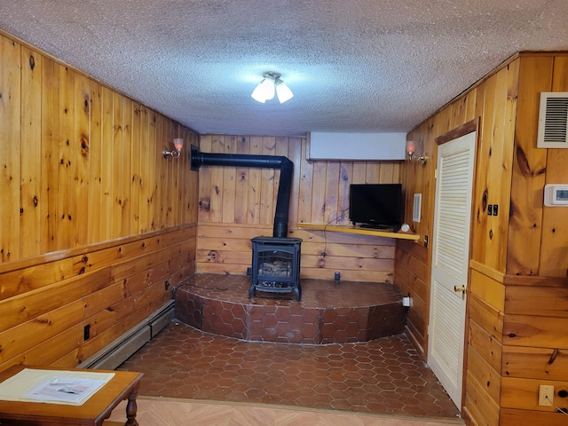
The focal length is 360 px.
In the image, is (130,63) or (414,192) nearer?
(130,63)

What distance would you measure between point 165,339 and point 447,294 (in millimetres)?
2517

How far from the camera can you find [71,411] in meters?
1.39

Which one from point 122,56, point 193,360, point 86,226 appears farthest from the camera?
point 193,360

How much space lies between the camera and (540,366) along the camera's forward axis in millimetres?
1850

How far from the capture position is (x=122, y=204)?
9.34ft

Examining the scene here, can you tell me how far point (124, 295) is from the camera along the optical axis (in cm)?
293

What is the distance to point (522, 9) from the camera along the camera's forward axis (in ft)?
4.48

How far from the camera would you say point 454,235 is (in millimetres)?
2533

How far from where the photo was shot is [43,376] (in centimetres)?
164

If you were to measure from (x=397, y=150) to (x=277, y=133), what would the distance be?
56.1 inches

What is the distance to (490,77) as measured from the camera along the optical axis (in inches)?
82.0

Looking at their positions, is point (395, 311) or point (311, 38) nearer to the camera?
point (311, 38)

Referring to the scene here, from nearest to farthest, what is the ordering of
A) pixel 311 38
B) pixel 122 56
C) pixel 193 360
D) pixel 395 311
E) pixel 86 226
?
pixel 311 38
pixel 122 56
pixel 86 226
pixel 193 360
pixel 395 311

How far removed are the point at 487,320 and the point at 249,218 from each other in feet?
10.1

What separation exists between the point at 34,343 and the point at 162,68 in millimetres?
1725

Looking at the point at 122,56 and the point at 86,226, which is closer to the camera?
the point at 122,56

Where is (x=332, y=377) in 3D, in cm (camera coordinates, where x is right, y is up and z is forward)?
(37, -128, 278)

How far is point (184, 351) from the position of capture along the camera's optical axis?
3141mm

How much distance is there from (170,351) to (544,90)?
127 inches

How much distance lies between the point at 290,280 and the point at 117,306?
64.1 inches

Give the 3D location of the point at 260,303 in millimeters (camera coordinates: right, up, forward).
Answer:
(-230, -882, 3512)

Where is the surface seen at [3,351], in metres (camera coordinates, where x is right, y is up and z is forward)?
(-1.37, -0.68, 1.75)
